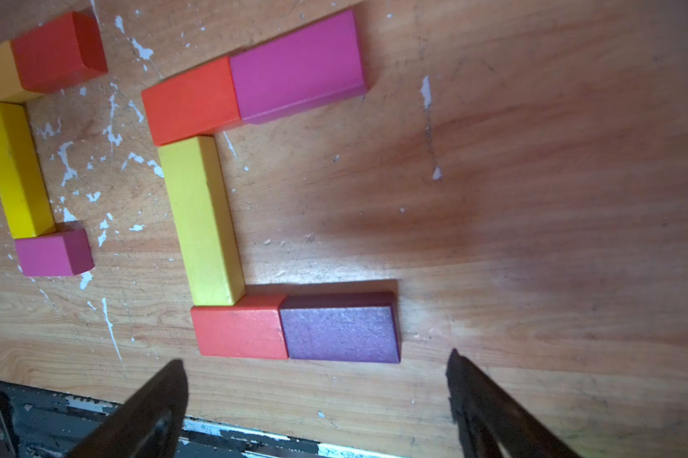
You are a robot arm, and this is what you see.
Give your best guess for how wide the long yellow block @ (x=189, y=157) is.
1.3 inches.

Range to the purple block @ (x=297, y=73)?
4.9 inches.

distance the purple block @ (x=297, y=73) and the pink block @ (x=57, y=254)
8.4 inches.

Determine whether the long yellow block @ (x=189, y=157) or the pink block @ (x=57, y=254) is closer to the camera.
The long yellow block.

